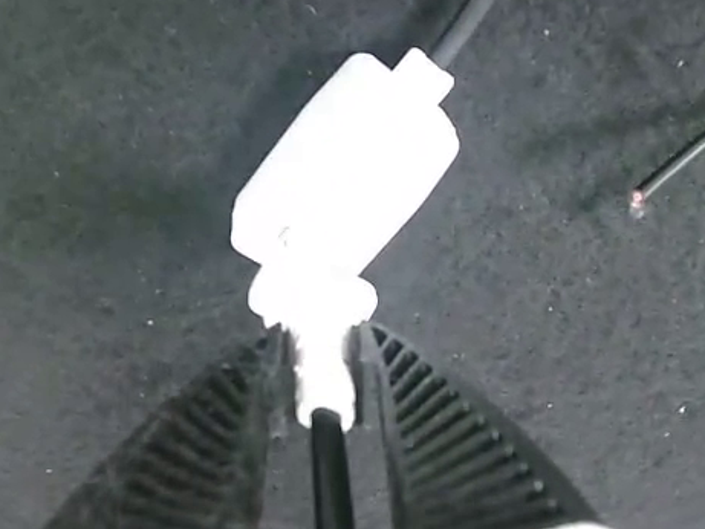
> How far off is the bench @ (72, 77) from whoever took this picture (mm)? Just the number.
144
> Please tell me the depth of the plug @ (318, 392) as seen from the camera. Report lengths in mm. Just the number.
123
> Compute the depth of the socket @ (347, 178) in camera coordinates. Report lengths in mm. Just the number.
143
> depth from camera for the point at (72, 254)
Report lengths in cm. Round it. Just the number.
17
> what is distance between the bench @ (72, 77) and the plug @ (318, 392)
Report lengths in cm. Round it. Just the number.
8
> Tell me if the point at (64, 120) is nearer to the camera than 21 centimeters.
yes
